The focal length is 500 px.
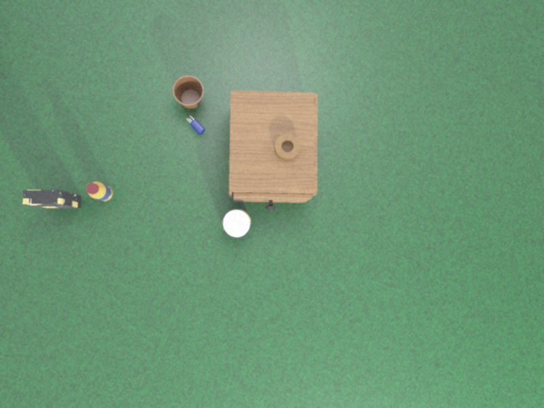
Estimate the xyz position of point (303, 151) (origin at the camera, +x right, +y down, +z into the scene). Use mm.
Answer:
(85, -140, 1344)

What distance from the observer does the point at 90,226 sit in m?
1.46

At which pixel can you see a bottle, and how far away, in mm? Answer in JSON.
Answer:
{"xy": [99, 191], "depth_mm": 1360}

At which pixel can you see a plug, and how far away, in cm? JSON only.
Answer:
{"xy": [196, 126], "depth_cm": 147.6}

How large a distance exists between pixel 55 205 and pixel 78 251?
0.17 m

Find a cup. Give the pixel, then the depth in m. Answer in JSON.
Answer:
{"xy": [188, 91], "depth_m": 1.508}

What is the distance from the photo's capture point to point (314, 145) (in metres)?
1.35

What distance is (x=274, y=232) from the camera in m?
1.50

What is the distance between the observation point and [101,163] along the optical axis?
147.6cm

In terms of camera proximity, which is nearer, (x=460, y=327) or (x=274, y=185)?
(x=274, y=185)

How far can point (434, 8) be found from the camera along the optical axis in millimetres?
1591

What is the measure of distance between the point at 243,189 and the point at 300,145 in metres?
0.20

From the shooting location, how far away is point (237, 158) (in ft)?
4.36

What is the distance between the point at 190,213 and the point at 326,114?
511mm

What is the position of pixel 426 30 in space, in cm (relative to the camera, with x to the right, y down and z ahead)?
(48.9, -54.7, 158.3)

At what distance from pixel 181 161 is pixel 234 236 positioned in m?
0.29

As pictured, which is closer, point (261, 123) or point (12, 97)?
point (261, 123)

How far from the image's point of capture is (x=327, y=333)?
1.49 metres

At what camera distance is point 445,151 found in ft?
5.12
